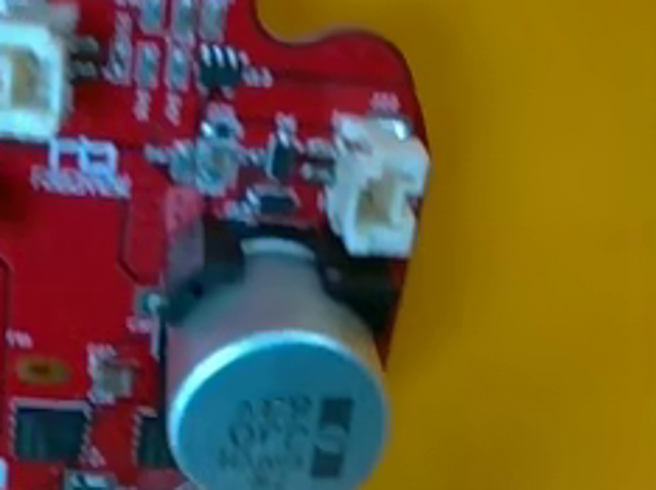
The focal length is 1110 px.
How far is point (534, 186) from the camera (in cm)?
9.9
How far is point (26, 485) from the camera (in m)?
0.098
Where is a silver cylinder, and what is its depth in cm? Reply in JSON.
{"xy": [267, 393], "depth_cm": 7.5}
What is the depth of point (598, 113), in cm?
9.7
